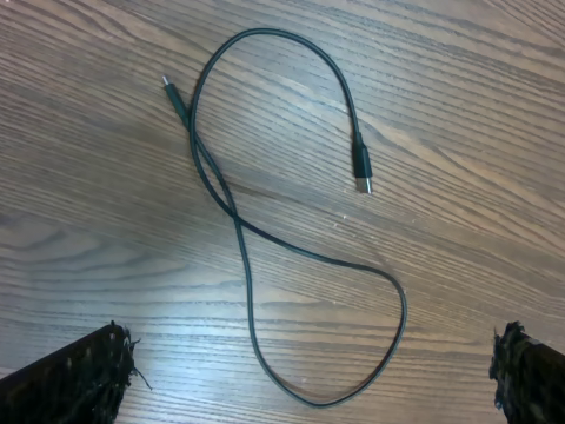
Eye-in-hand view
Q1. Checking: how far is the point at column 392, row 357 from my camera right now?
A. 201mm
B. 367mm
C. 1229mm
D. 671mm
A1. B

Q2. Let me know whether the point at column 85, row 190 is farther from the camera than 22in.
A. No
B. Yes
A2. A

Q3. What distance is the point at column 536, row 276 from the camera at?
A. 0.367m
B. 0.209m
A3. A

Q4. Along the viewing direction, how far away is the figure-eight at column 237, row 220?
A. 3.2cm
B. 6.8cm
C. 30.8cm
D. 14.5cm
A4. C

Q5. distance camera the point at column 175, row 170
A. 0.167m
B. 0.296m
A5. B

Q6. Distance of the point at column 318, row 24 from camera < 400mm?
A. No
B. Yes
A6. B

